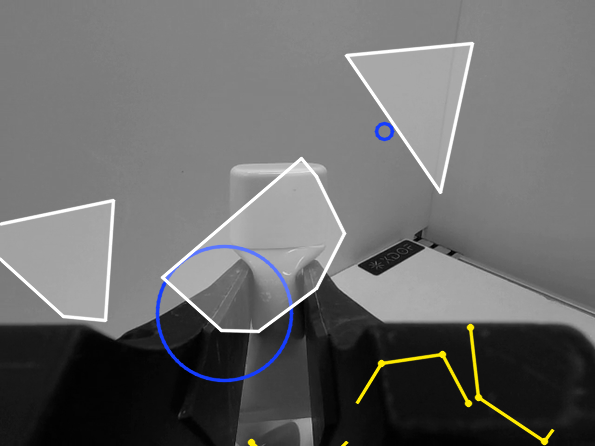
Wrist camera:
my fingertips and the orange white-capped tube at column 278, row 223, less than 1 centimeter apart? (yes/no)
no
